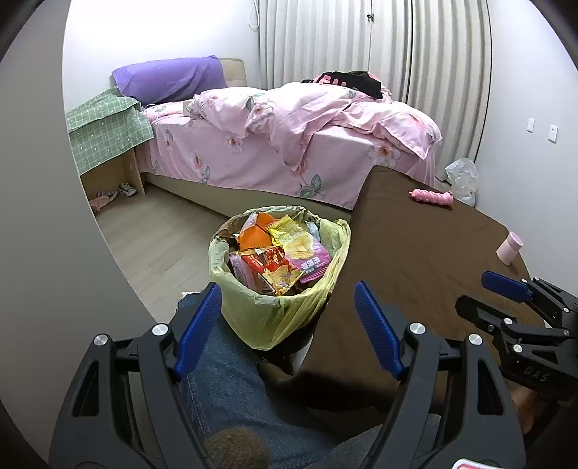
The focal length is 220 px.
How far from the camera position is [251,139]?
2.718 ft

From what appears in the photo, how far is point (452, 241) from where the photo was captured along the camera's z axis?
366mm

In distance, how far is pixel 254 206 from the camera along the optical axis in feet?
3.384

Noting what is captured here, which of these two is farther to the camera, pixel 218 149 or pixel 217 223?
pixel 217 223

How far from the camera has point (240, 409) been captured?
7.95 inches

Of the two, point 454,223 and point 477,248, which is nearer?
point 477,248

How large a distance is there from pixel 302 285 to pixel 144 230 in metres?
1.212

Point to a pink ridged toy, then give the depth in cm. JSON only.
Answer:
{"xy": [432, 197], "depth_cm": 46.7}

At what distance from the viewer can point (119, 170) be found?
1.395m

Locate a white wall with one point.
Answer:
(43, 217)

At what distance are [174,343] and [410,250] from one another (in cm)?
36.2

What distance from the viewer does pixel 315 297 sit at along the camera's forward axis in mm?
276

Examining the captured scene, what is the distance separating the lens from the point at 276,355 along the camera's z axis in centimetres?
28.3

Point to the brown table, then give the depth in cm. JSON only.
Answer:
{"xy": [415, 260], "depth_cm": 31.5}

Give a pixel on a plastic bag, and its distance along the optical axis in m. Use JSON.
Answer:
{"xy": [462, 177], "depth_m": 1.406}

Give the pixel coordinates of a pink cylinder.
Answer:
[509,248]

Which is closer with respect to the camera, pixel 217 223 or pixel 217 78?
pixel 217 223

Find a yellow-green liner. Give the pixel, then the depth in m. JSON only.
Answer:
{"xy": [253, 318], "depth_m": 0.275}

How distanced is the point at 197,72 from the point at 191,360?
2.305 metres

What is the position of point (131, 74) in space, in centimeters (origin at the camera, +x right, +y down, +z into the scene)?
(-122.2, -123.1, 109.2)

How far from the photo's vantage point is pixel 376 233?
35.5cm

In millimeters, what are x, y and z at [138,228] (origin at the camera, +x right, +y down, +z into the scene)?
(-909, -13, 1155)

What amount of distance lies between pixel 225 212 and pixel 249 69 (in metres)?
2.214
